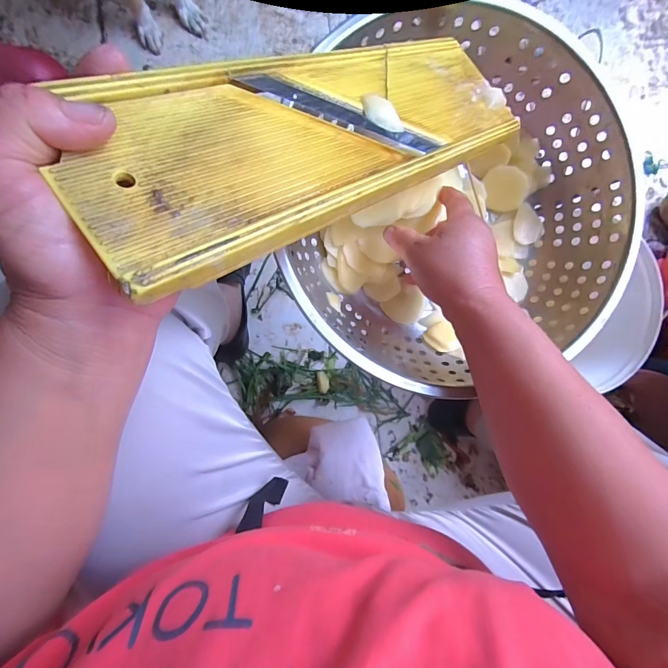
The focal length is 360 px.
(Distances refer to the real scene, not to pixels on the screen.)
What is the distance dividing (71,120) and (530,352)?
0.278 m

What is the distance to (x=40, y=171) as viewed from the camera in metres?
0.142

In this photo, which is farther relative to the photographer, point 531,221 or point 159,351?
point 531,221

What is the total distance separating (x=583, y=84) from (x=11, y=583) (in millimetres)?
531

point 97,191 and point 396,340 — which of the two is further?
point 396,340

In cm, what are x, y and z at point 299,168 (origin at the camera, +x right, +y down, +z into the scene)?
(-1.9, -9.1, 19.9)

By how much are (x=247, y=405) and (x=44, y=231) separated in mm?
555

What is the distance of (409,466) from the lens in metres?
0.734

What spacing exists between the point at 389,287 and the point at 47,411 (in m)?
0.308

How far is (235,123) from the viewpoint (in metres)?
0.190

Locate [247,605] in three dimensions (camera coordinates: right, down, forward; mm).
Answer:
(-37, 114, 153)

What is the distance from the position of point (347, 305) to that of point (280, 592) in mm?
261

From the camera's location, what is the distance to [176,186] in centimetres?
16.4

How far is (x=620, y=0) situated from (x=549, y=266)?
0.773 metres

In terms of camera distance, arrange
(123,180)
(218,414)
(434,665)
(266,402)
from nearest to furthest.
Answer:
(434,665), (123,180), (218,414), (266,402)

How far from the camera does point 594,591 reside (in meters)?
0.211

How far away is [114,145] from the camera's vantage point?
15.8cm

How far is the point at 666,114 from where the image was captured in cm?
76.8

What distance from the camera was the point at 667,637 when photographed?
174 mm

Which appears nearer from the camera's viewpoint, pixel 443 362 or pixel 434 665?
pixel 434 665

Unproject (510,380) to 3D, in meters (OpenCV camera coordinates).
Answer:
(0.123, 0.032, 0.252)

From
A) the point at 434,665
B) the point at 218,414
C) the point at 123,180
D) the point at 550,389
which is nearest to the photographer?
the point at 434,665

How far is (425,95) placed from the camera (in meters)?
0.271
